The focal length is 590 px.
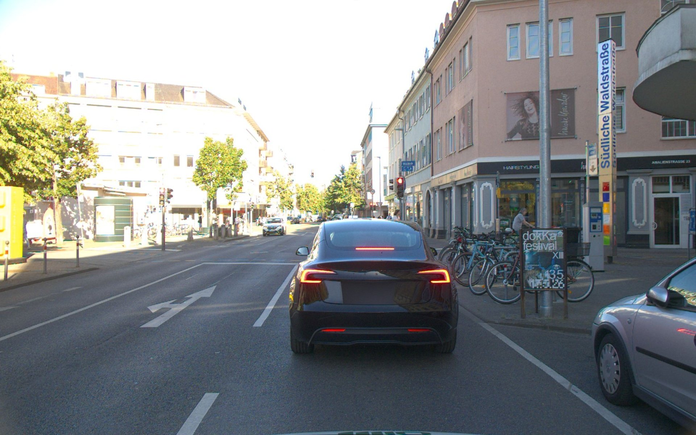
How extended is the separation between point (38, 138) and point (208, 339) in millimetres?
17404

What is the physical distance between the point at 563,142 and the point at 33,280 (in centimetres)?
2145

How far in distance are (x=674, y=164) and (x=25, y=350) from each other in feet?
82.8

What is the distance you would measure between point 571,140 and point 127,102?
6696 centimetres

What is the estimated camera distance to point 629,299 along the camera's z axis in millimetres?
4908

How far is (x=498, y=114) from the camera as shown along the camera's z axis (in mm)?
27208

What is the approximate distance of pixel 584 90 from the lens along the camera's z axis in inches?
1024

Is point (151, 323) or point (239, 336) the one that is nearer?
point (239, 336)

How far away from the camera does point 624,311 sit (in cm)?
488

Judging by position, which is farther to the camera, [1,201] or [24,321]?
[1,201]

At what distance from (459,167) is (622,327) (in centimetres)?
2692

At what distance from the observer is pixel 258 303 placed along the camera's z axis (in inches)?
400

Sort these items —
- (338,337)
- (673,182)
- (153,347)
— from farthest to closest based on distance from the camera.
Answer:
(673,182), (153,347), (338,337)

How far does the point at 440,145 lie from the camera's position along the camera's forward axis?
38.2 meters

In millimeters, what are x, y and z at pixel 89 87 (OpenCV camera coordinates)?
(-35077, -15974, 77736)

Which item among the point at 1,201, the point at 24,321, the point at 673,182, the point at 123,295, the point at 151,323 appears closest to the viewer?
the point at 151,323

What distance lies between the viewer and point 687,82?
411 inches

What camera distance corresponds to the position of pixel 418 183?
151 feet

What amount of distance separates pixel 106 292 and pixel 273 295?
156 inches

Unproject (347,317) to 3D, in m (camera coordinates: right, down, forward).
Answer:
(-0.06, 0.96, 5.75)

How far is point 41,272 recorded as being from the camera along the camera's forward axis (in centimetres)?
1712

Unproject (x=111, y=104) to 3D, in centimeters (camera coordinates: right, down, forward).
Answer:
(-3217, -1385, 7776)
